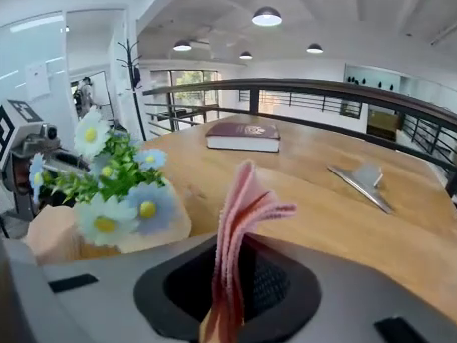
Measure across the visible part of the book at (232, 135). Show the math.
Real size ≈ 21.0 cm
Edges: (206, 134), (279, 138)
Size in pixels = √((279 − 206)² + (138 − 134)²) = 73 px
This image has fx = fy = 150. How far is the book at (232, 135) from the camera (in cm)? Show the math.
Distance from the camera = focal length × real size ÷ size in pixels = 150 × 21.0 ÷ 73 = 43.2 cm
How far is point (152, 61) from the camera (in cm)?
406.7
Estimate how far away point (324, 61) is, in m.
4.378
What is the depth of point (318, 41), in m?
3.946
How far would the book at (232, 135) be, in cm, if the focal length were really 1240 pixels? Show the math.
Distance from the camera = focal length × real size ÷ size in pixels = 1240 × 21.0 ÷ 73 = 356.7 cm
